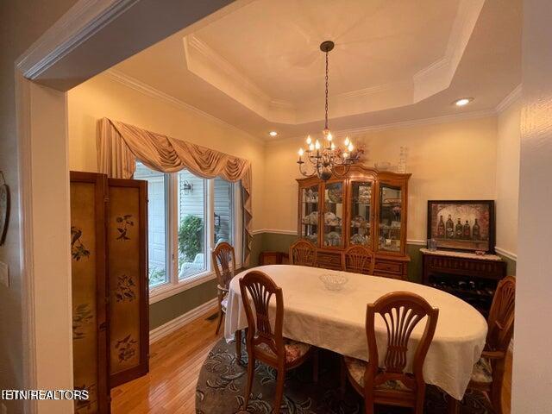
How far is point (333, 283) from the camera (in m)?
2.053
